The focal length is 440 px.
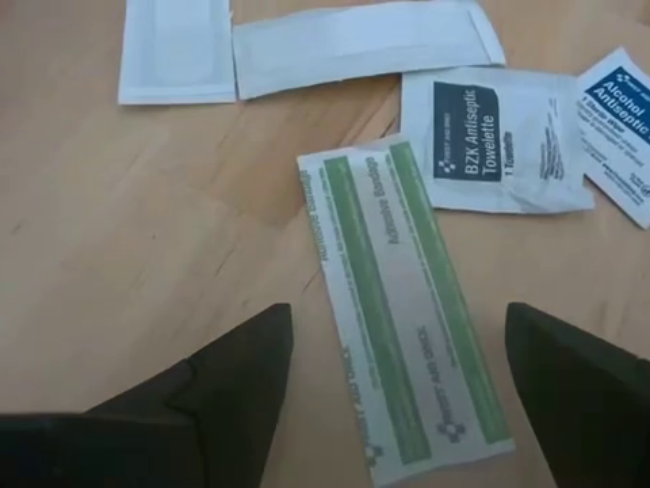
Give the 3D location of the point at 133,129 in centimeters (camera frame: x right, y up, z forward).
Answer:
(-5.7, 3.4, 13.5)

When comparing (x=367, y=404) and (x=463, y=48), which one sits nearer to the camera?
(x=367, y=404)

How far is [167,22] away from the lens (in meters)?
0.15

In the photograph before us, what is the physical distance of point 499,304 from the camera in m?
0.11

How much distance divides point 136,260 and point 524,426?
10.6 cm

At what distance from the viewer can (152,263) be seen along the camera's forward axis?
0.390ft

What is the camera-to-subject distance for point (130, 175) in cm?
12.9

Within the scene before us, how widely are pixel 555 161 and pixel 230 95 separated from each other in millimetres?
102

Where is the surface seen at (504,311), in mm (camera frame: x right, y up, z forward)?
(47, -18, 112)

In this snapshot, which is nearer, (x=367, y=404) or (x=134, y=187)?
(x=367, y=404)

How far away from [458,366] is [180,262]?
7.6 cm

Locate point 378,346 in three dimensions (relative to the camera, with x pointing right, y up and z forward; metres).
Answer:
(0.013, -0.025, 0.108)

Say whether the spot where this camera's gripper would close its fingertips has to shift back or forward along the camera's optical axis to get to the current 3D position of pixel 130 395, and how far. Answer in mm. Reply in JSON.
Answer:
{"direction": "back", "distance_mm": 44}

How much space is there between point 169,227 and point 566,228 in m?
0.11

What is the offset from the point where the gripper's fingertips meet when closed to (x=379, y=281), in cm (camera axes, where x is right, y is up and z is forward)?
(-0.5, 0.9, 0.7)

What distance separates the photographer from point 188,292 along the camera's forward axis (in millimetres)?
116

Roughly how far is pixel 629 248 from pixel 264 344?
0.345 ft

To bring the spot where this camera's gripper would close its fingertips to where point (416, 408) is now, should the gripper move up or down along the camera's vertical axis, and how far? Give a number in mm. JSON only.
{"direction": "down", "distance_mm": 20}

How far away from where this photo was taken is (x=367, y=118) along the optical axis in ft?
0.44

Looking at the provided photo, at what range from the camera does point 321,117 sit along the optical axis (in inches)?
5.34

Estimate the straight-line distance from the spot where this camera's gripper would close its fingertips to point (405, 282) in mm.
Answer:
11

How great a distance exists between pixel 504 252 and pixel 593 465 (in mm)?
60

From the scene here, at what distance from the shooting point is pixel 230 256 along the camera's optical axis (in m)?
0.12

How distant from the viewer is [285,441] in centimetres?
10.1

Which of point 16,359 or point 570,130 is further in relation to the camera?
point 570,130
